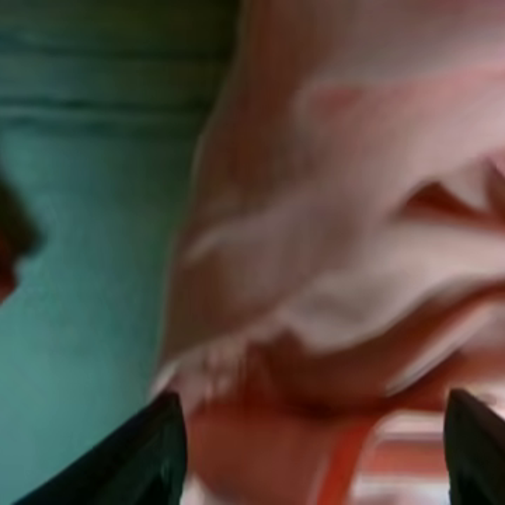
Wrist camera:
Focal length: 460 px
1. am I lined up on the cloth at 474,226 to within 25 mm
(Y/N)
N
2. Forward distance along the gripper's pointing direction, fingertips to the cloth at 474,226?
9 mm
